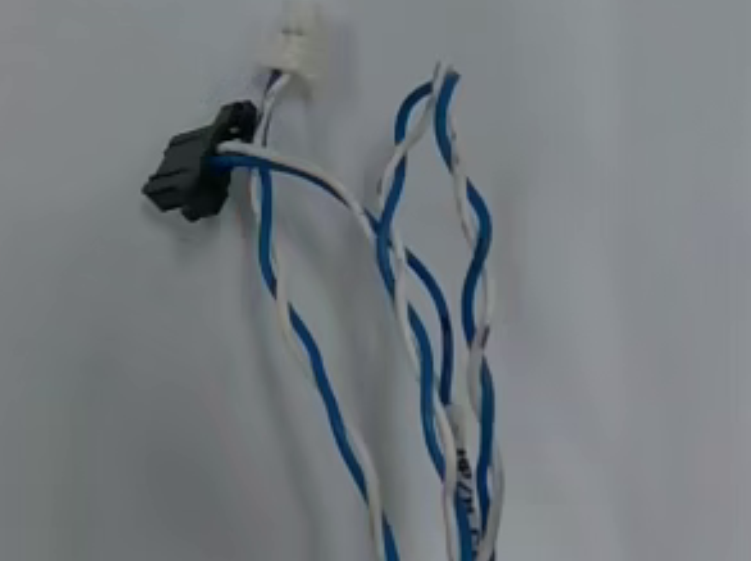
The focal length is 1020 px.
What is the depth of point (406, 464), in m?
0.126
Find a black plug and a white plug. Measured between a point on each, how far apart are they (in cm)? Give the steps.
Black plug: at (185, 178), depth ≈ 10.8 cm
White plug: at (301, 39), depth ≈ 11.1 cm
Gap across the image ≈ 2.0 cm
Depth gap = 11.1 − 10.8 = 0.3 cm
Total distance = √(gap across the image² + depth gap²) = √(2.0² + 0.3²) = 2.0 cm
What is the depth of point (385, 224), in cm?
11.8
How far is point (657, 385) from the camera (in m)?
0.128
